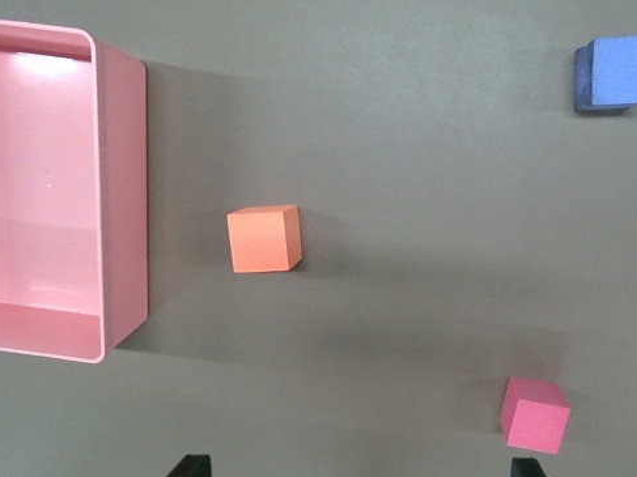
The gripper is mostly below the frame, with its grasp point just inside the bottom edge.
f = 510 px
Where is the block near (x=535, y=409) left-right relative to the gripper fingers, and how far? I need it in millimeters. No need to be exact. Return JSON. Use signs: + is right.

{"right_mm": 162}

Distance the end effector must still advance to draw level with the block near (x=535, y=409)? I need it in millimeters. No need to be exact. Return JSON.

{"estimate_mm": 378}

